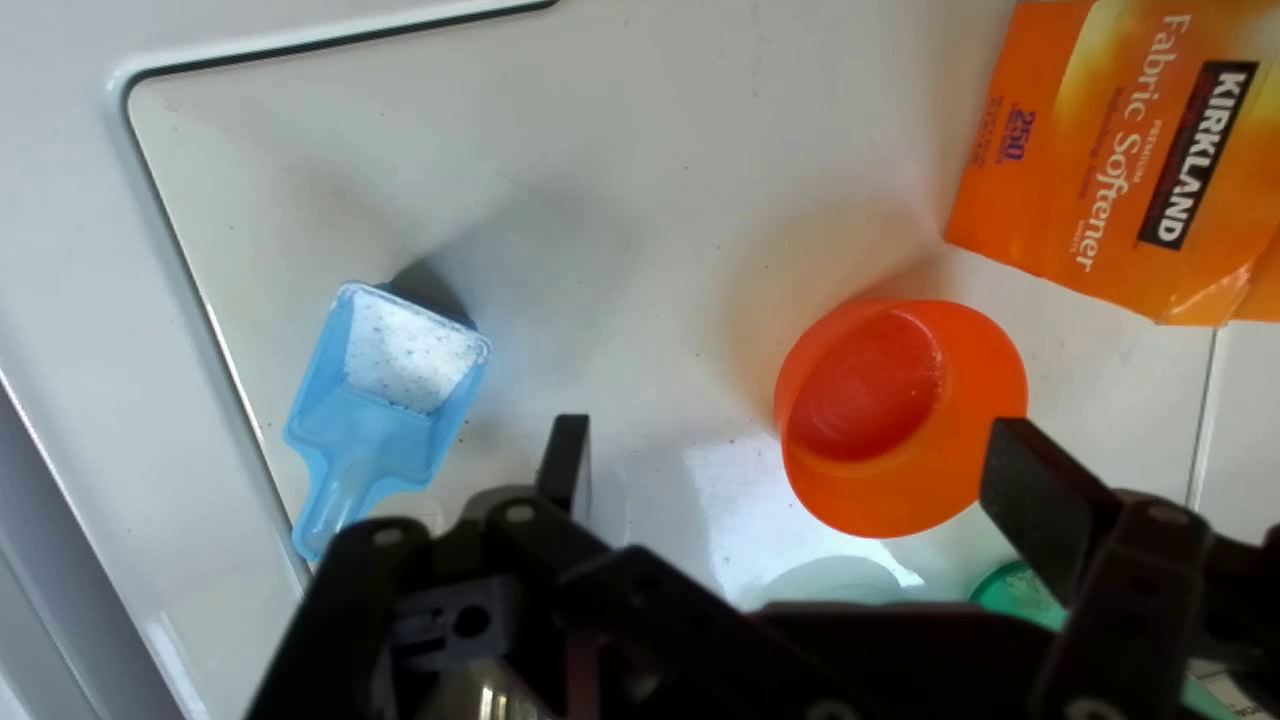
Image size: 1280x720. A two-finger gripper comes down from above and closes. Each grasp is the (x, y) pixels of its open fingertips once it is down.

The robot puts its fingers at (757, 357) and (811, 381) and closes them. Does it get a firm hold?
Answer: Yes

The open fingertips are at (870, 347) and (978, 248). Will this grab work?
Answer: No

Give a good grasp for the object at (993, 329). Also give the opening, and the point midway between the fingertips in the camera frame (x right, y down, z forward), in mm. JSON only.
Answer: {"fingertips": [[917, 408], [985, 449]], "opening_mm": 49, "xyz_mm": [157, 34, 376]}

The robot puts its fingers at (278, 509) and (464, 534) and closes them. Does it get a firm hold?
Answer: No

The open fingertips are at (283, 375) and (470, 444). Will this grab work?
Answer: Yes

